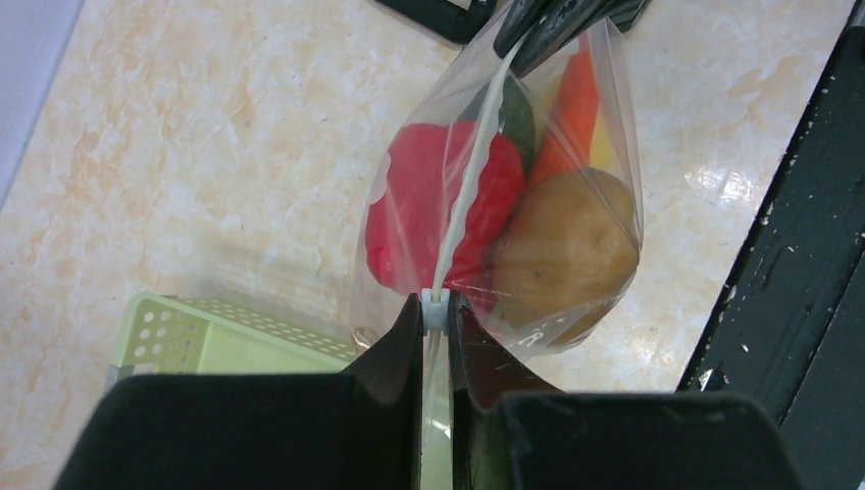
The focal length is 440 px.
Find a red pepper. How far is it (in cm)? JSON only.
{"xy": [409, 214], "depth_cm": 18.0}
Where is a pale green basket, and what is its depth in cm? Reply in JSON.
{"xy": [185, 336], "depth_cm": 39.6}
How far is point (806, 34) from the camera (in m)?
0.320
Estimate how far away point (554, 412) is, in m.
0.033
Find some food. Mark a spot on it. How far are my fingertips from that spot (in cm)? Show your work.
Where the fingertips would meet: at (439, 302), depth ≈ 14.9 cm
Food: at (566, 257), depth ≈ 19.0 cm
Ahead = object depth - fingertip depth = 19.0 - 14.9 = 4.1 cm
Right of the fingertips ≈ 5.5 cm
Down from the fingertips ≈ -1.4 cm
Total distance = √(ahead² + right² + down²) = √(4.1² + 5.5² + (-1.4)²) = 7.0 cm
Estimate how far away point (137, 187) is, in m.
0.456
